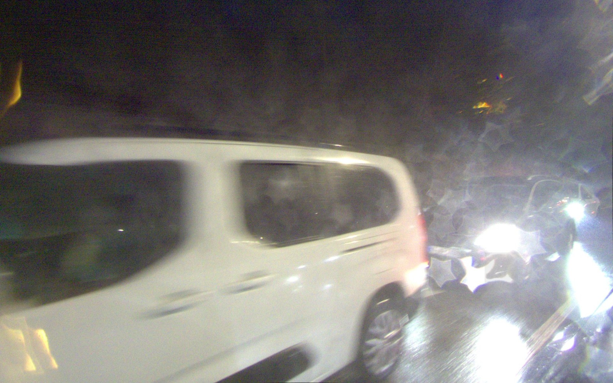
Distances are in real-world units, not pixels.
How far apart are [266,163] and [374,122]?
1472cm

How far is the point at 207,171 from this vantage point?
157cm

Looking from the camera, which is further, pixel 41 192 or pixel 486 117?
pixel 486 117

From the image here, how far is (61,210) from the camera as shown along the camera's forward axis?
45.8 inches

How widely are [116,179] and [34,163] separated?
274 mm

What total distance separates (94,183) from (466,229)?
16.4 feet

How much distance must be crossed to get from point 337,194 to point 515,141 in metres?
35.6

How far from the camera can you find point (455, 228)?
16.6 ft

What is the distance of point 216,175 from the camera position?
61.1 inches

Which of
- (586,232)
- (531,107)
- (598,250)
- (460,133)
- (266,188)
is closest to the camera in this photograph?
(266,188)

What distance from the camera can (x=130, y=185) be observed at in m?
1.38

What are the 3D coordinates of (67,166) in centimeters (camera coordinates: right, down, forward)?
(-94, -8, 127)

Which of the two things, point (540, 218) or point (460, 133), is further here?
point (460, 133)

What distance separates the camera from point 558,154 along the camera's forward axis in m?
31.9

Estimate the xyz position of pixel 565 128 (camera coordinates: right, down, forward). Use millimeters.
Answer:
(25327, -5509, 30478)

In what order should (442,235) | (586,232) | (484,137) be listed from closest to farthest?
(442,235), (586,232), (484,137)

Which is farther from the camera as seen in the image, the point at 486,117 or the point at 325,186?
the point at 486,117

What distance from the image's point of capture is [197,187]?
5.15 feet

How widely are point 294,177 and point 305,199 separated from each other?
0.18 m

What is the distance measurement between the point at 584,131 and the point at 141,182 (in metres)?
46.7

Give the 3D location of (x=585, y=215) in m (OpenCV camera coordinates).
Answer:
(8.81, 0.83, 9.89)

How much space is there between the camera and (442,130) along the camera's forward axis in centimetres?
2271

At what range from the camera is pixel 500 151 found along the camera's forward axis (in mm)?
23857
